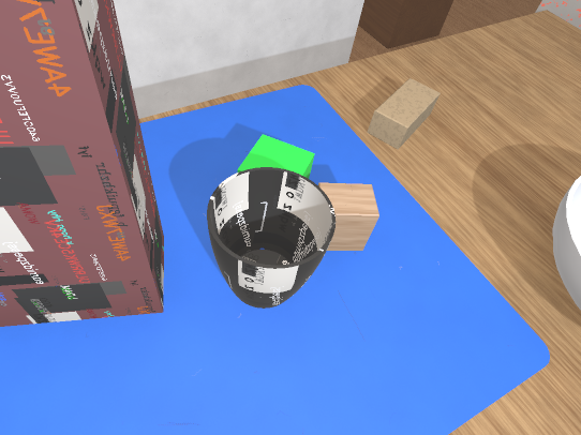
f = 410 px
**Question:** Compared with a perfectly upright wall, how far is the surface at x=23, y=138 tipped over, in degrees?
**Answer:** 0 degrees.

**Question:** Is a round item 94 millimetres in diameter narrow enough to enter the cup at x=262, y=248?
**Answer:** No.

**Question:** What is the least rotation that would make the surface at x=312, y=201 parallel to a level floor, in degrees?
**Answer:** 86 degrees.

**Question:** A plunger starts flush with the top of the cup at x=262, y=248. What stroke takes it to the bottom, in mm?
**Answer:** 59 millimetres.

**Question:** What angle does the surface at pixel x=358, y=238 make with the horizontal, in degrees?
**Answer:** 90 degrees.

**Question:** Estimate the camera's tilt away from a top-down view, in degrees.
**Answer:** 39 degrees.

